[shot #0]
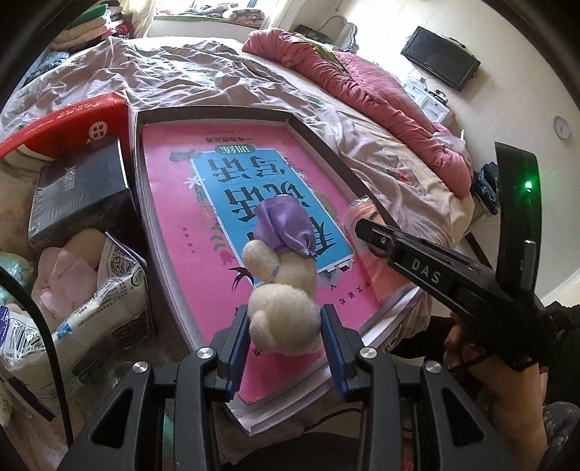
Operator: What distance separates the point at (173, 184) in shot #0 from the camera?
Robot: Approximately 0.17 m.
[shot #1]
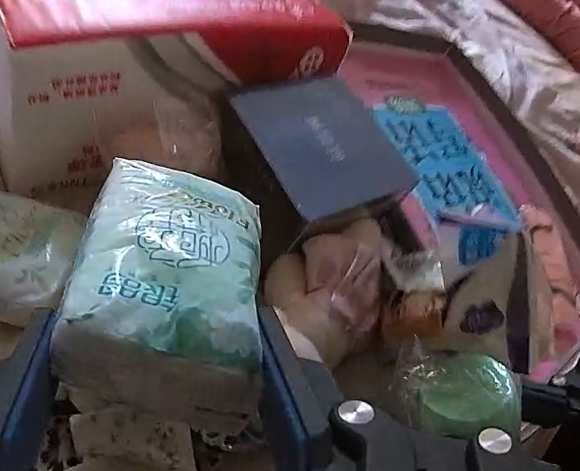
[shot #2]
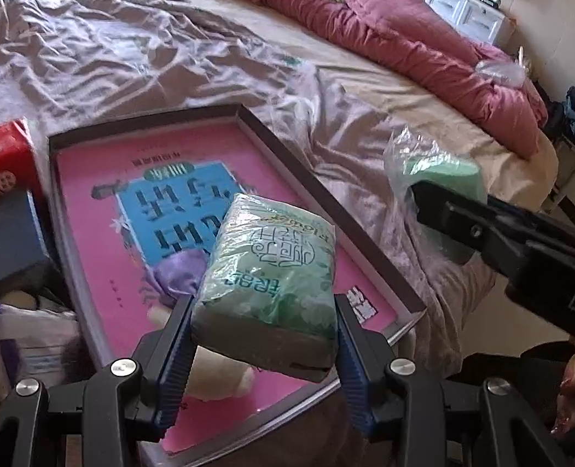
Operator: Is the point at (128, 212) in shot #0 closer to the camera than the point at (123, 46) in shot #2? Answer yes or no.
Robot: Yes.
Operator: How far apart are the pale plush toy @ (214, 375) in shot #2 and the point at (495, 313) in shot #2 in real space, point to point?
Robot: Approximately 1.13 m.
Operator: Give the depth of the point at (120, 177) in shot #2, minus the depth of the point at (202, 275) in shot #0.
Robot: 0.14 m.
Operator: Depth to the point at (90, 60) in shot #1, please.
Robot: Approximately 0.16 m.
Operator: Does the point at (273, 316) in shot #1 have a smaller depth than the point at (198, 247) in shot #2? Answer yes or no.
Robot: Yes.
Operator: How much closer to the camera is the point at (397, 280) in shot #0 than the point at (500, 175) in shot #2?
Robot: 0.35 m.
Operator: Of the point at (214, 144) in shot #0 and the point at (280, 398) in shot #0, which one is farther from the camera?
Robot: The point at (214, 144) in shot #0.
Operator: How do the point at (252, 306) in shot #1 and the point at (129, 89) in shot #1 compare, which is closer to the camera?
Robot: The point at (252, 306) in shot #1.
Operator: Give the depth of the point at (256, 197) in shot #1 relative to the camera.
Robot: Approximately 0.20 m.
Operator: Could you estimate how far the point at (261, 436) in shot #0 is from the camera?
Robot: Approximately 0.11 m.
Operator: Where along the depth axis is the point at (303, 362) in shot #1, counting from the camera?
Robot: Approximately 0.10 m.
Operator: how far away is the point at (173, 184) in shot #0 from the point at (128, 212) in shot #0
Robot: Approximately 0.08 m.
